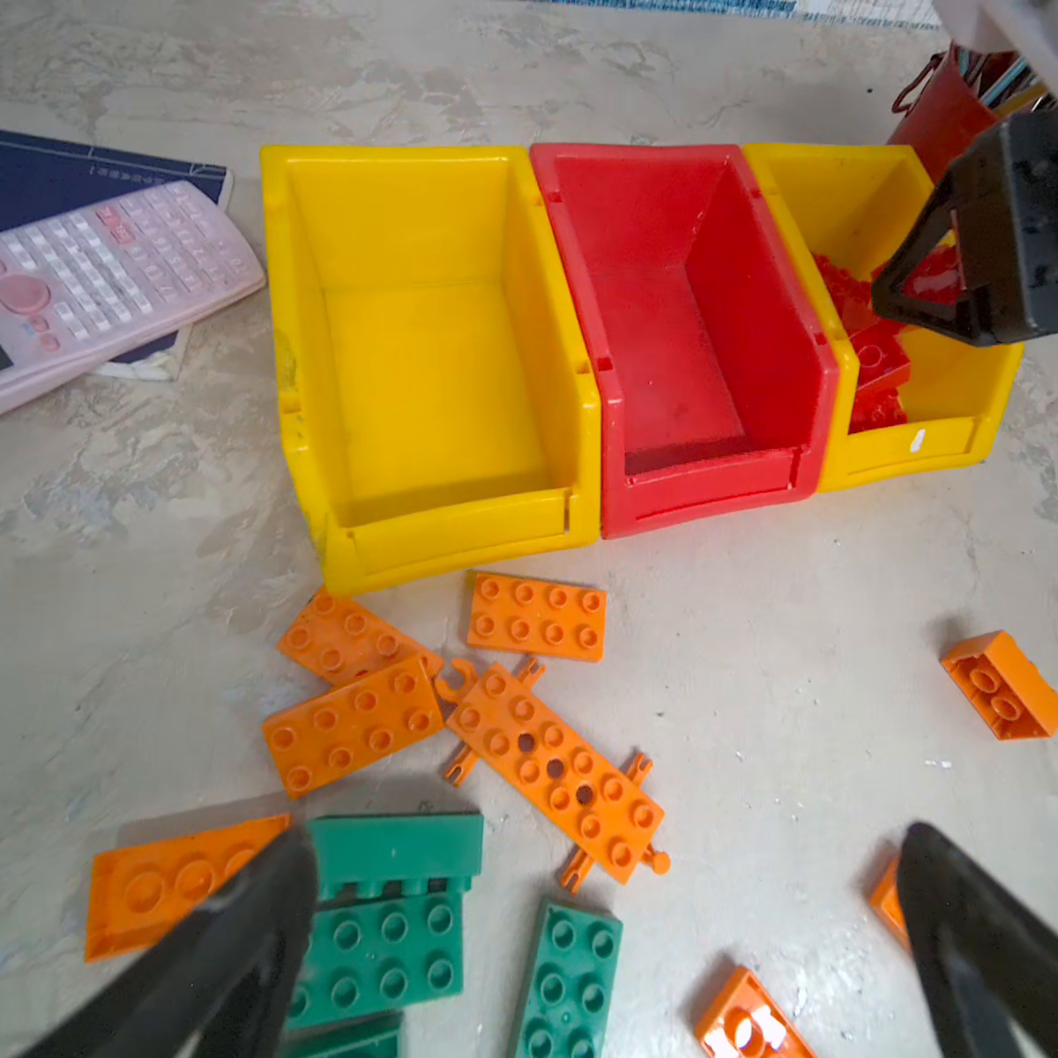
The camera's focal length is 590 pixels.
Which would leave more of the scene visible when the robot holds it up to its camera, the short orange lego at (x=529, y=614) or the red container at (x=705, y=339)? -> the short orange lego
If both were moved onto an empty tray, which would take up more of its surface, the red container at (x=705, y=339) or the short orange lego at (x=529, y=614)? -> the red container
